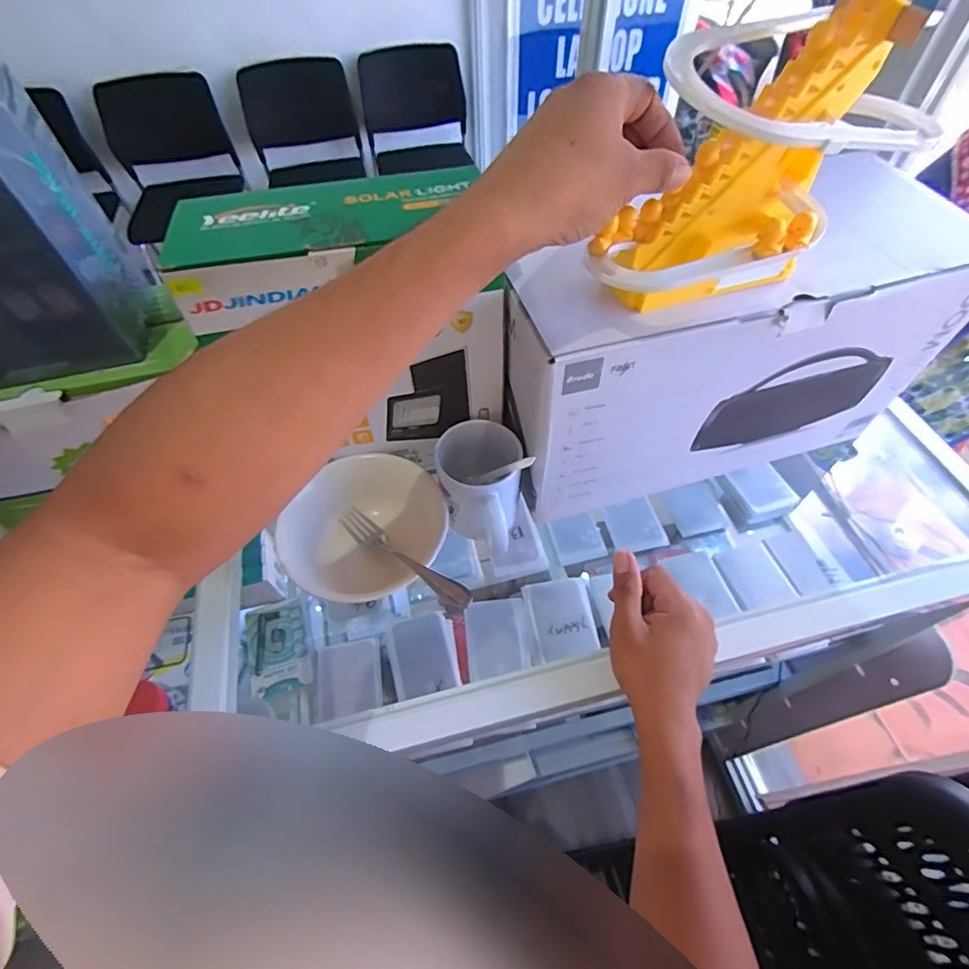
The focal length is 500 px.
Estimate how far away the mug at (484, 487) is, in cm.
49.8
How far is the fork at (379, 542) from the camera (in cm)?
46.8
